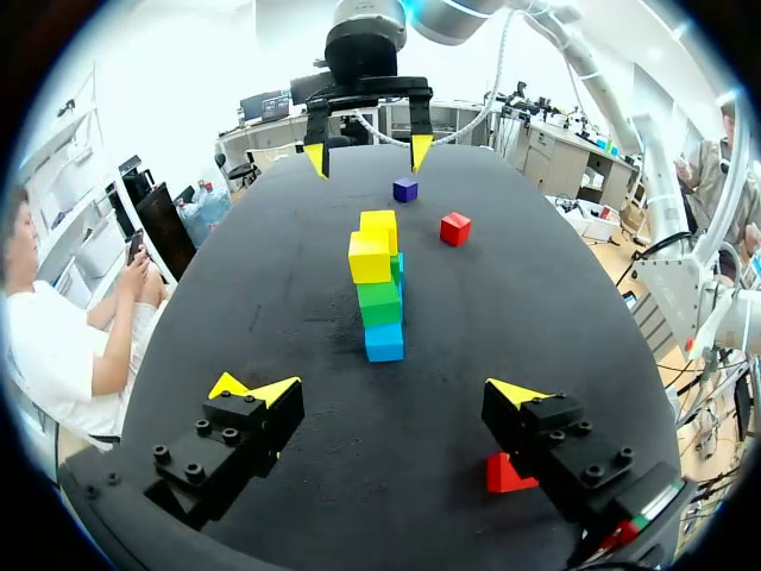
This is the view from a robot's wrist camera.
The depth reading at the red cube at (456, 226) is 306mm.
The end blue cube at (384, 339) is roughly 29mm across.
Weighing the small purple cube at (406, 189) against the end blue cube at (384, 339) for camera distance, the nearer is the end blue cube.
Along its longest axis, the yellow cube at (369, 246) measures 42mm.
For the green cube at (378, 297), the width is 30mm.
